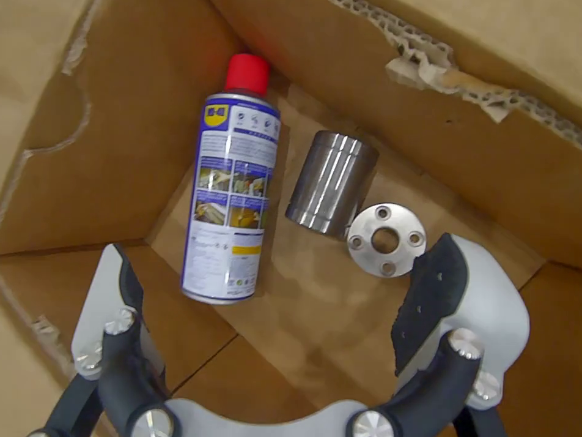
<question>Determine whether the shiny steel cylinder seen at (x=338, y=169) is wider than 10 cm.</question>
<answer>No</answer>
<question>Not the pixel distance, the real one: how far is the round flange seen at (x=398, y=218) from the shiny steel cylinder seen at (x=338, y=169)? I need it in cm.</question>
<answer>6.1</answer>
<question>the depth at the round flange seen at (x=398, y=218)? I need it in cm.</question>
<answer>21.8</answer>
